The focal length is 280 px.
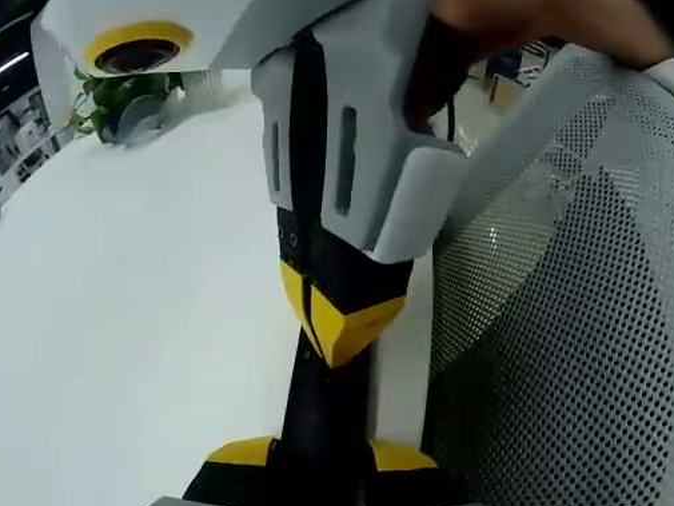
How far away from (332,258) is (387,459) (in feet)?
0.230

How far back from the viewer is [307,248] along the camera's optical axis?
10.1 cm

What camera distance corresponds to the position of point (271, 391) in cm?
12.7

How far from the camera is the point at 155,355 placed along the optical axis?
0.135 metres

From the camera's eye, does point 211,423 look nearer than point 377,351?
Yes

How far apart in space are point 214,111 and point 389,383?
21.66 inches

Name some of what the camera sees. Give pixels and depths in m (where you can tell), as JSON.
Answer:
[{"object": "table", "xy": [108, 343], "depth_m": 0.137}, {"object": "mesh chair", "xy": [589, 357]}, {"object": "black remote", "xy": [322, 423], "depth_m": 0.106}]

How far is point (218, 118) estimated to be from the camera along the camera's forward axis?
16.88 inches

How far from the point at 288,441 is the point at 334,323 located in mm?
62

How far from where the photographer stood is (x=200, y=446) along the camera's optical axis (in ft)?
0.336

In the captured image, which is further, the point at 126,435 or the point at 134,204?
the point at 134,204

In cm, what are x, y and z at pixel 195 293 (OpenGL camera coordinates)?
(-9.3, -2.4, -16.8)

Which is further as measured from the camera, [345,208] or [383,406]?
[383,406]

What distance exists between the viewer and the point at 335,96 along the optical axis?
59 millimetres

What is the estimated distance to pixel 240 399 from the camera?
0.401 ft

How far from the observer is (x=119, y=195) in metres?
0.266

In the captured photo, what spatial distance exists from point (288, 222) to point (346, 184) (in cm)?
4.0

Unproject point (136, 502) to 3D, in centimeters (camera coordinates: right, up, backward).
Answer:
(-10.4, -12.3, -7.2)
